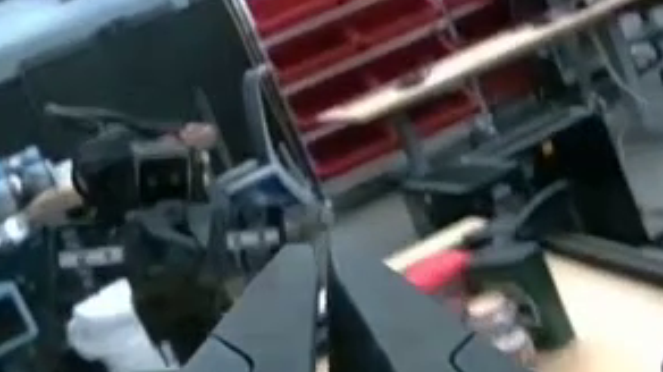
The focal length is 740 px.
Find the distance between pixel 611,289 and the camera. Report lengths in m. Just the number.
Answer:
0.67
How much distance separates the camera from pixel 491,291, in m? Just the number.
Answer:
0.61
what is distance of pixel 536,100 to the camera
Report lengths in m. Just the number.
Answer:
5.04
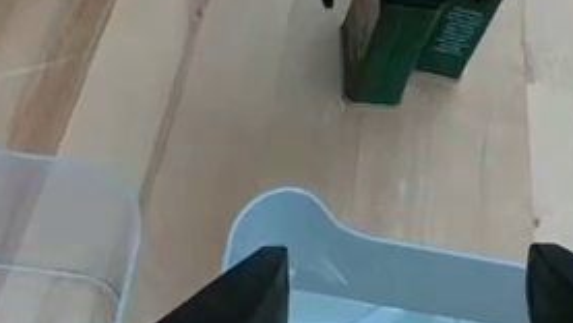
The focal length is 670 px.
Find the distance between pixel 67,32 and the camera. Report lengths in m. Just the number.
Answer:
0.35
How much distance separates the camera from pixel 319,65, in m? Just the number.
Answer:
0.37
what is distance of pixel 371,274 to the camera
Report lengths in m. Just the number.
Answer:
0.28
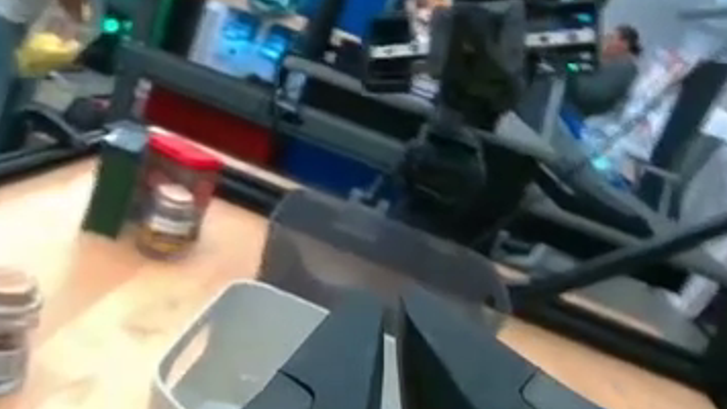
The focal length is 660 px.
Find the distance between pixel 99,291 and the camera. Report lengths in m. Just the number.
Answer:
0.47
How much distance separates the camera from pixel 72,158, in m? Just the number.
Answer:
0.69
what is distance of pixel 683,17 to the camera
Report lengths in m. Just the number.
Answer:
4.10
